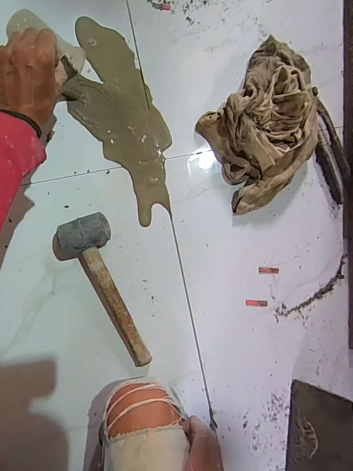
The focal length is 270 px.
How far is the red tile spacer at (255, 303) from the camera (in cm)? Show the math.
Edge pixels: (245, 302), (268, 304)
Real size ~ 4.3 cm
Size in pixels = sqrt((268 - 245)**2 + (304 - 302)**2) = 23 px
Depth = focal length * real size / size in pixels = 270 * 4.3 / 23 = 50.5 cm
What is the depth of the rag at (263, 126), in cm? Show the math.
Edge pixels: (273, 37), (236, 215)
Real size ~ 33.3 cm
Size in pixels = sqrt((273 - 236)**2 + (215 - 37)**2) = 182 px
Depth = focal length * real size / size in pixels = 270 * 33.3 / 182 = 49.4 cm
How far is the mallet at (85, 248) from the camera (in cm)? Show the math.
Edge pixels: (89, 214), (138, 366)
Real size ~ 27.5 cm
Size in pixels = sqrt((138 - 89)**2 + (366 - 214)**2) = 160 px
Depth = focal length * real size / size in pixels = 270 * 27.5 / 160 = 46.4 cm
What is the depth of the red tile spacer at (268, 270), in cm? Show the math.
Edge pixels: (258, 270), (279, 270)
Real size ~ 4.0 cm
Size in pixels = 279 - 258 = 21 px
Depth = focal length * real size / size in pixels = 270 * 4.0 / 21 = 51.4 cm
